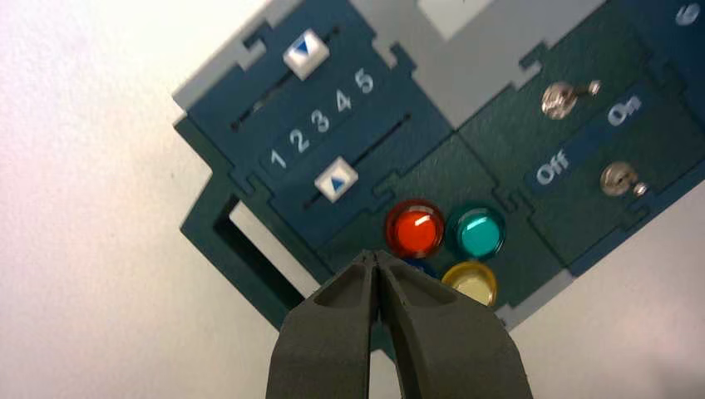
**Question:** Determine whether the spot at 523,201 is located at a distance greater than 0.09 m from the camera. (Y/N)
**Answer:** Y

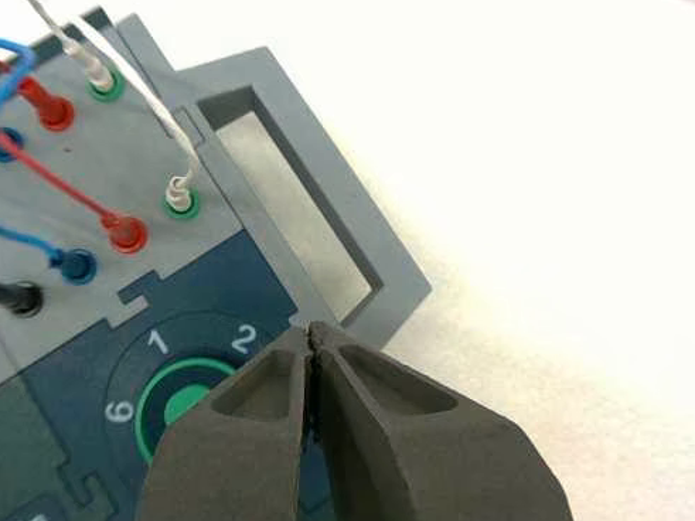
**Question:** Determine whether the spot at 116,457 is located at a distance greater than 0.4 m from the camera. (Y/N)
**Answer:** N

